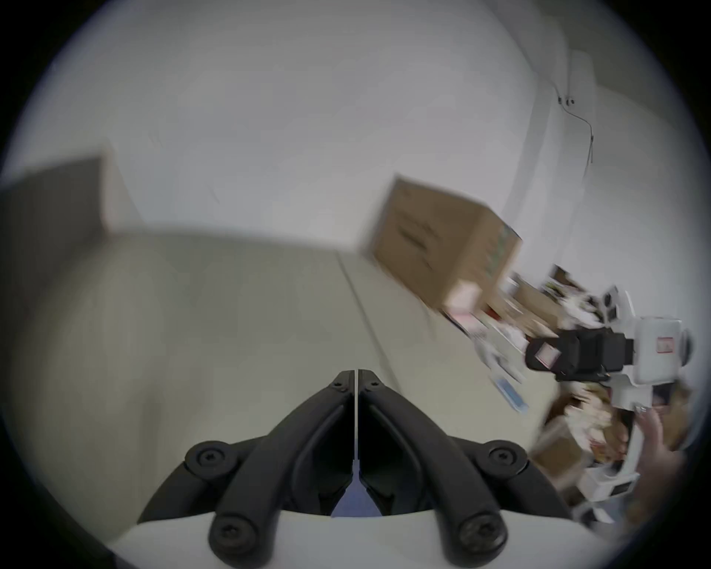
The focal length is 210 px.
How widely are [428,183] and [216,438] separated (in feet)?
4.873

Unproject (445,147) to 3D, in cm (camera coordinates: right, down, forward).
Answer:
(58.4, -89.7, 110.2)

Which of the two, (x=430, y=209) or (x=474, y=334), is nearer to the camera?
(x=474, y=334)

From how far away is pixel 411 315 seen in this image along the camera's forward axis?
85.6cm

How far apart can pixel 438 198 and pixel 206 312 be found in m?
1.073

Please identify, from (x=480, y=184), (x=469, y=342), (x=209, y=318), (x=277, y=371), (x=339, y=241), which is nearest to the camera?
(x=277, y=371)

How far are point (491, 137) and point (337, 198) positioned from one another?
4.558 feet

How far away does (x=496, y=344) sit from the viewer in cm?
75.9

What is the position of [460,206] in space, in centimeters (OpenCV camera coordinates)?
(46.9, -35.3, 83.2)

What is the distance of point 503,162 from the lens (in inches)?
52.70

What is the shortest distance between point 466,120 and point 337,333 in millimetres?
1603

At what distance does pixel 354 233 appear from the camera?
1.167m

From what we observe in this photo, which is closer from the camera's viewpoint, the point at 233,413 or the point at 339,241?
the point at 233,413

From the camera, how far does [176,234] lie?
735mm

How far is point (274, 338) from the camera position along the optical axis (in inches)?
19.49

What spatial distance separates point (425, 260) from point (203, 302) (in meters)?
0.956

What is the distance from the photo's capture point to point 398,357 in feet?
1.876

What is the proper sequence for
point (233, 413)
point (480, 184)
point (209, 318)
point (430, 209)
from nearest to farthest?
point (233, 413) → point (209, 318) → point (430, 209) → point (480, 184)

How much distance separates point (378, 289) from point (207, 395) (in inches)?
33.15

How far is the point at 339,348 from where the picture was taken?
1.769ft

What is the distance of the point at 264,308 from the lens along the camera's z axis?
0.594 meters

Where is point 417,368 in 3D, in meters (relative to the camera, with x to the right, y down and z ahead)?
(0.173, 0.234, 0.546)

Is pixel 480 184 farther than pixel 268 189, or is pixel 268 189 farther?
pixel 480 184
